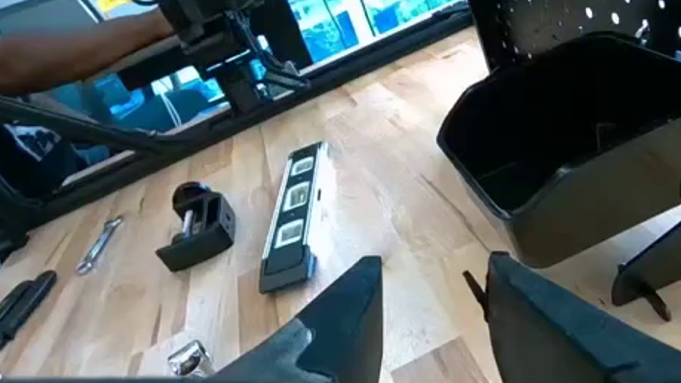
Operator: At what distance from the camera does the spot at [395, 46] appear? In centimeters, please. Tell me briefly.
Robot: The camera is 72.9 cm from the spot at [395, 46].
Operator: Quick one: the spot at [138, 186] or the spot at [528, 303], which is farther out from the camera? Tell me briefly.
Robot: My answer is the spot at [138, 186].
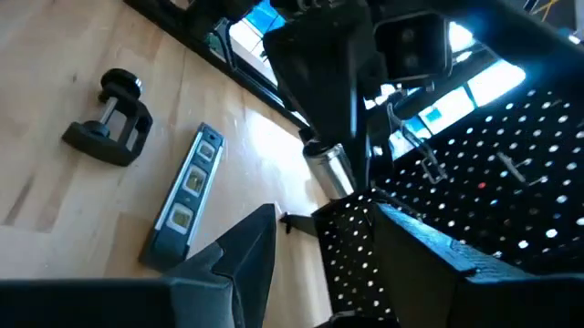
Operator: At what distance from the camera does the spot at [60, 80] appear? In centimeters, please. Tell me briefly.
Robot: The camera is 30.0 cm from the spot at [60, 80].
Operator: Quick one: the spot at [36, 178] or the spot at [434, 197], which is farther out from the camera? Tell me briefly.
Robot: My answer is the spot at [434, 197].
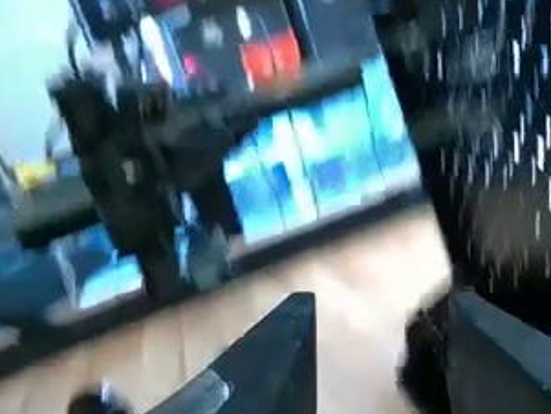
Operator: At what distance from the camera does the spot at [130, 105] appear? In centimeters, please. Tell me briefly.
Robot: The camera is 60.3 cm from the spot at [130, 105].
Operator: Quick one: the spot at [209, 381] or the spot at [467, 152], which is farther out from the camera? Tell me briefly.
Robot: My answer is the spot at [467, 152].
